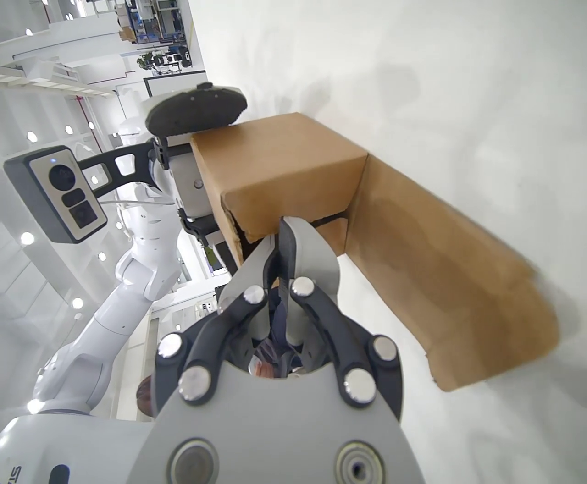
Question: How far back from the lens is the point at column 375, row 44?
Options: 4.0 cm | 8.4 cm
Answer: 8.4 cm

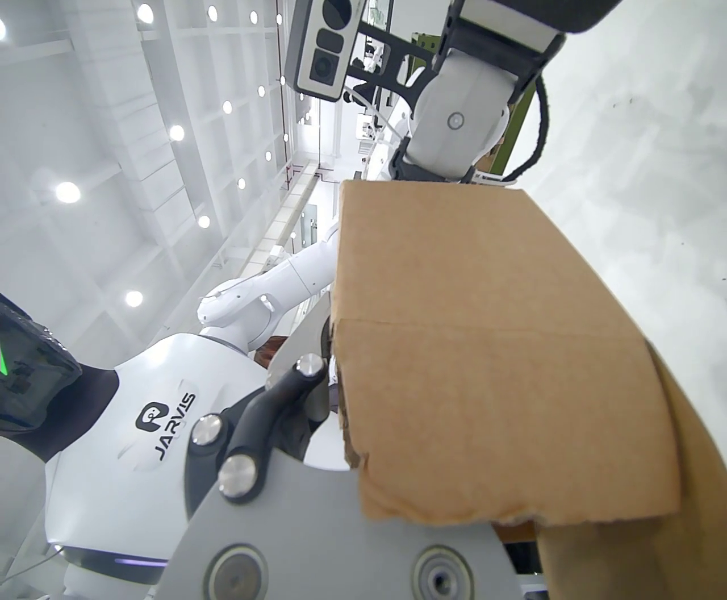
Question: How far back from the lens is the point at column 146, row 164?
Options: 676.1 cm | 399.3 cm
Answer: 399.3 cm

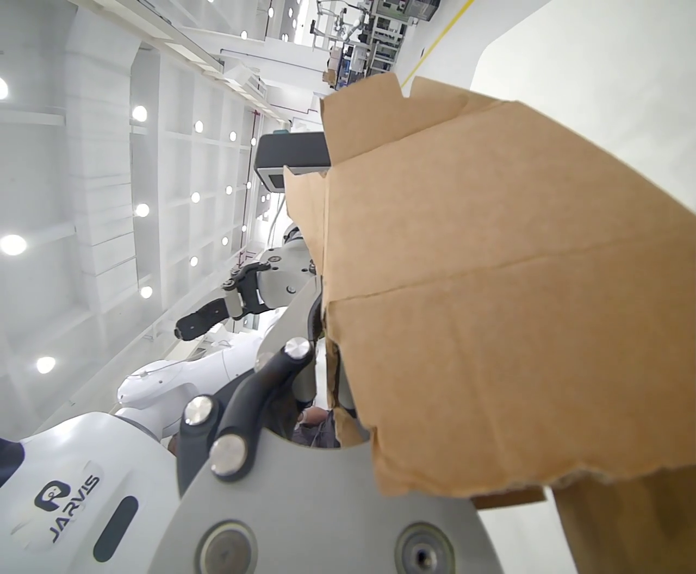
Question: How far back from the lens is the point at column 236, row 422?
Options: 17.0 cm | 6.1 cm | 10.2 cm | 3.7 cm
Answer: 6.1 cm

